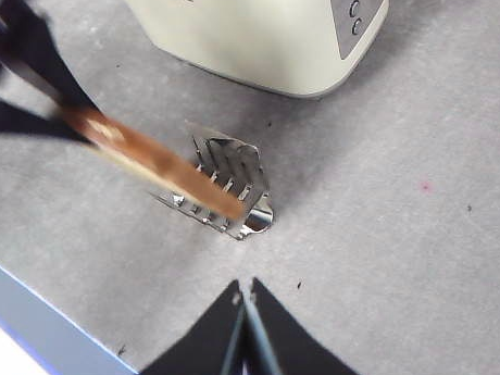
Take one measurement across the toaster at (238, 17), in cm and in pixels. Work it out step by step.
Physical size ≈ 24.2 cm
Endpoints: (136, 17), (385, 17)
Apparent size = 385 − 136 = 249 px
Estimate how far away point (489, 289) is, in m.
0.359
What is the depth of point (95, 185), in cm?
50.7
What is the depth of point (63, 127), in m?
0.301
